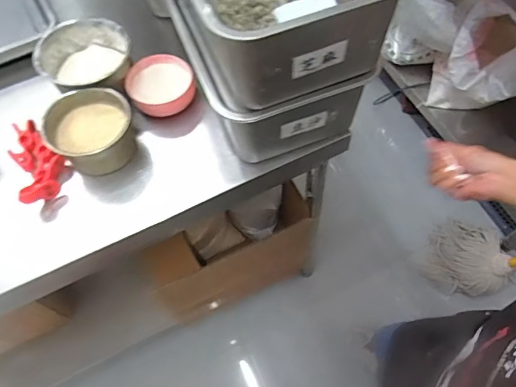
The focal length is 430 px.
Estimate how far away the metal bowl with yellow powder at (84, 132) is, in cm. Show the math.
Endpoints: (41, 132), (135, 132)
Actual size ≈ 15.8 cm
Apparent size = 135 − 41 = 94 px
Distance = focal length × actual size / apparent size = 430 × 15.8 / 94 = 72.3 cm
